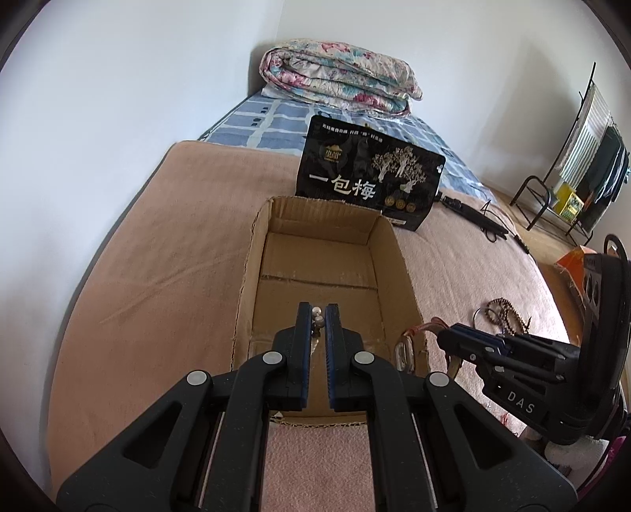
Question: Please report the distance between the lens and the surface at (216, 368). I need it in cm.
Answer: ~20.7 cm

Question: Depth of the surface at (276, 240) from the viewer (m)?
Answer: ~0.334 m

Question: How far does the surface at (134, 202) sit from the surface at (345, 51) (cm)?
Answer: ~97.1 cm

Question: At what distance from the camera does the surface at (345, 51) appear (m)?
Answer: ~0.769 m

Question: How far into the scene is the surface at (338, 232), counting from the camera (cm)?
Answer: ~35.0 cm

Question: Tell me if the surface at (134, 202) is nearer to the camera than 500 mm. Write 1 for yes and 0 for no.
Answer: 1

